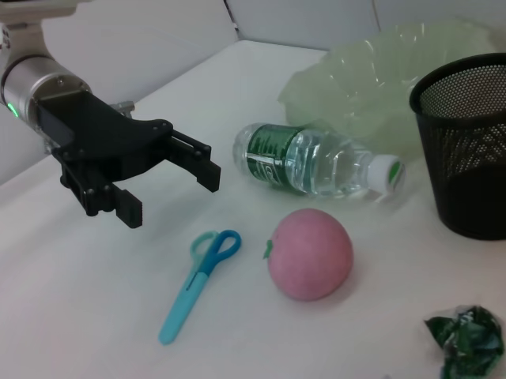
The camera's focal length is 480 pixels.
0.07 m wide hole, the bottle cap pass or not Yes
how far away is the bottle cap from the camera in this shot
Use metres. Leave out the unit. 0.378
